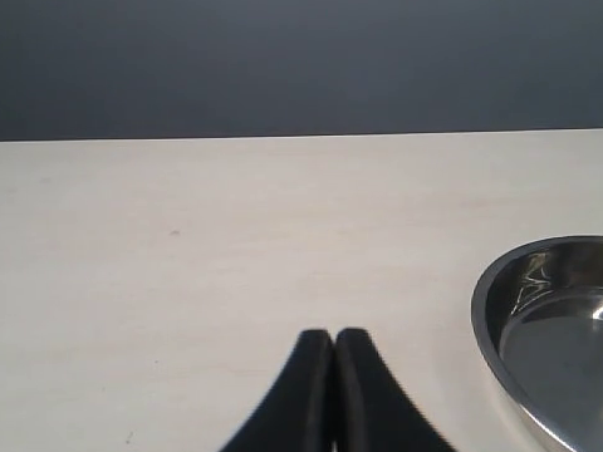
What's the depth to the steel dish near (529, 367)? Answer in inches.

approx. 15.4 in

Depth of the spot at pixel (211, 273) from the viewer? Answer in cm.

approx. 47.4 cm

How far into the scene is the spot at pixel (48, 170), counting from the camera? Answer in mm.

approx. 618 mm

